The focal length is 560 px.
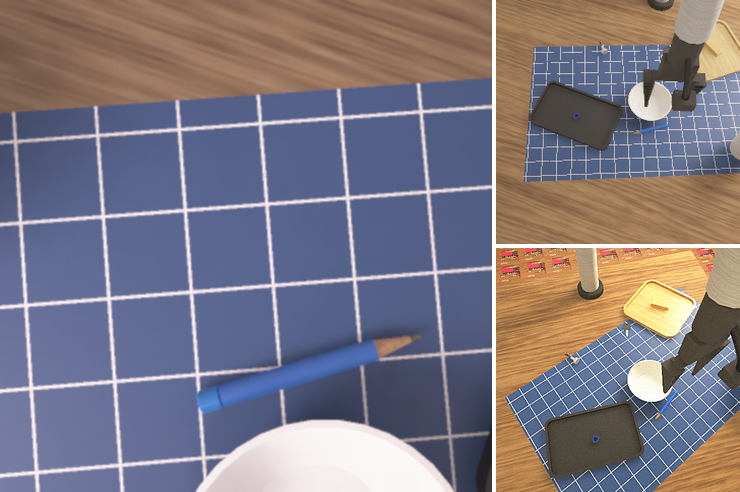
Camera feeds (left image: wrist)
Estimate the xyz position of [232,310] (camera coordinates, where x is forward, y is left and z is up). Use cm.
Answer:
(25.8, 0.6, -3.0)

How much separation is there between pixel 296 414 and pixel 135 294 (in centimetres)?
9.3

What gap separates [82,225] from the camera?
261 mm

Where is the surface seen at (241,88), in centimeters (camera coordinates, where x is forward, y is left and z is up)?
(26.2, 0.2, 7.4)

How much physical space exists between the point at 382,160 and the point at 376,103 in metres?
0.03

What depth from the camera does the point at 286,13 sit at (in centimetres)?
26.3

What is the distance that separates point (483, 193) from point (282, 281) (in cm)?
10.3

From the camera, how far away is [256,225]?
0.26 metres

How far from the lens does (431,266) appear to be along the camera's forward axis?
10.11 inches

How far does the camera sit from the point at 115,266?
0.853ft

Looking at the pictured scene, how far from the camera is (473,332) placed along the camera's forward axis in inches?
10.05

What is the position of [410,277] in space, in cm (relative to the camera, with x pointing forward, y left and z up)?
(25.7, -7.7, -1.5)

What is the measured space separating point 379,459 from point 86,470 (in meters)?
0.13

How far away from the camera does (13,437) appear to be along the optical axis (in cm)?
25.8

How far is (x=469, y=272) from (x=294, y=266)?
0.08 metres

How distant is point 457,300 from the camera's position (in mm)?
256

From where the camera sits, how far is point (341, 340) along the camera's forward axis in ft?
0.84

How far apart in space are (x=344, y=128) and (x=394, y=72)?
0.118 ft
